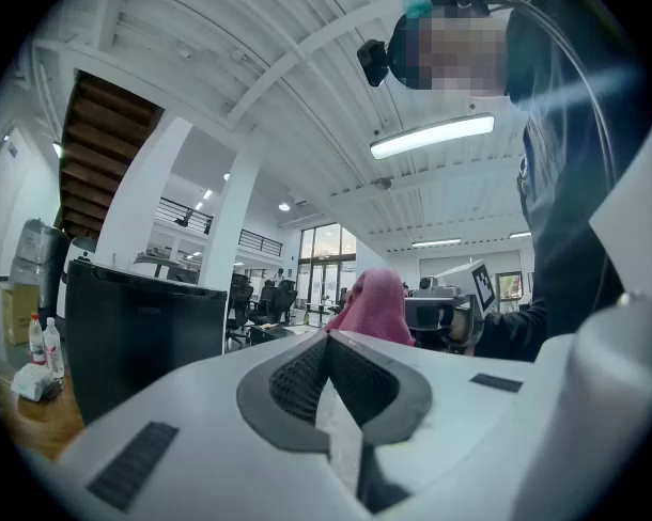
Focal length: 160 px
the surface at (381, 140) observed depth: 123.5 centimeters
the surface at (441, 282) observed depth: 19.6 centimeters
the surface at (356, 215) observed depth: 330.5 centimeters
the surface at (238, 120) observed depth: 122.5 centimeters
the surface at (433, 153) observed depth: 152.5 centimeters
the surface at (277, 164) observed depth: 173.1 centimeters
